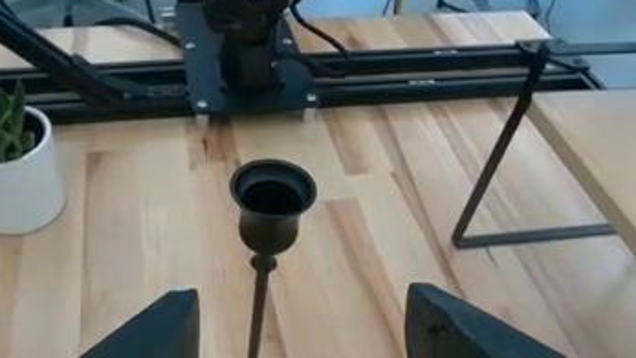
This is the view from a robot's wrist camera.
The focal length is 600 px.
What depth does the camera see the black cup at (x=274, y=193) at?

236 mm.

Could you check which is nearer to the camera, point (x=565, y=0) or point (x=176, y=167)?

point (x=176, y=167)

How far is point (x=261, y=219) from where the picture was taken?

About 225 mm from the camera.

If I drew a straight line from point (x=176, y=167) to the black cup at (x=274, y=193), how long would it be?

Looks like 310 mm.

